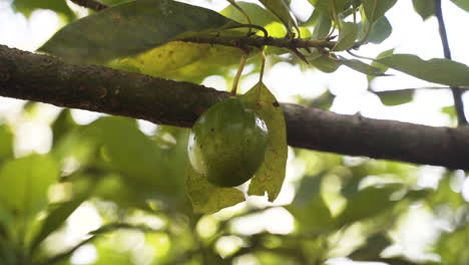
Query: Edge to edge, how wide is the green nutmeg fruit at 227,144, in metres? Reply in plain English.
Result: The true width of the green nutmeg fruit at 227,144 is 0.058 m.
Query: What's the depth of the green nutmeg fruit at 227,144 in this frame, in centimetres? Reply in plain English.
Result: Looking through the camera, the green nutmeg fruit at 227,144 is about 62.7 cm away.
